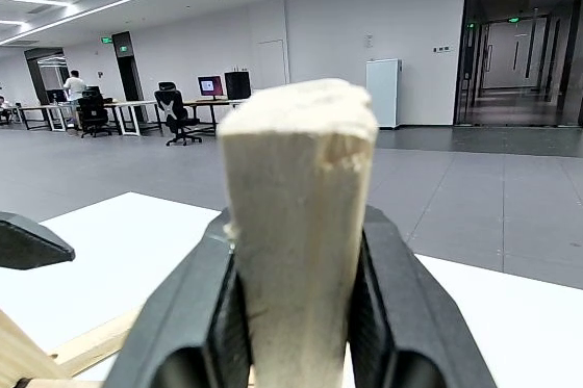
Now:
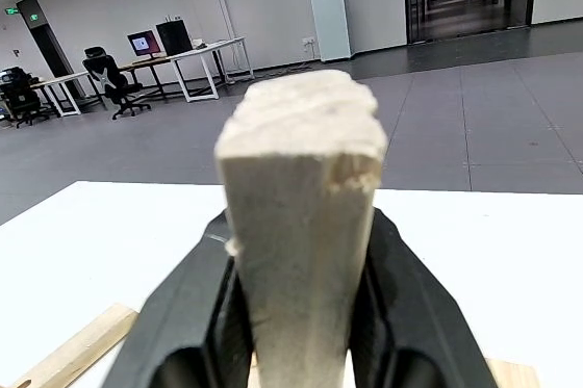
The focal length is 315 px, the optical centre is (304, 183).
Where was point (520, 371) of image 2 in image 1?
out of view
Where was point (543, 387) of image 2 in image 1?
out of view
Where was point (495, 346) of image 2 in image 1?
out of view
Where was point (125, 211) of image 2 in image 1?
[167, 226]
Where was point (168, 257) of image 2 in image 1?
hidden
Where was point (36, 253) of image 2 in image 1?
[83, 247]
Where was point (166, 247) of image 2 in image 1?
hidden
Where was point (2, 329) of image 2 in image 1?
[39, 306]
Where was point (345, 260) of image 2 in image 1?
on the gripper
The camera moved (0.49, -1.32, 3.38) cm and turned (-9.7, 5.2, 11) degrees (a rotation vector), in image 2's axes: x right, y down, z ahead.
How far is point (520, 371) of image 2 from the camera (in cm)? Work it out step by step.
Match in image 1: out of view, so can't triangulate
Depth ≈ 19.0 cm
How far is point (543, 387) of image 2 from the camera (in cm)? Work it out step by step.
Match in image 1: out of view, so can't triangulate
Depth ≈ 19.5 cm
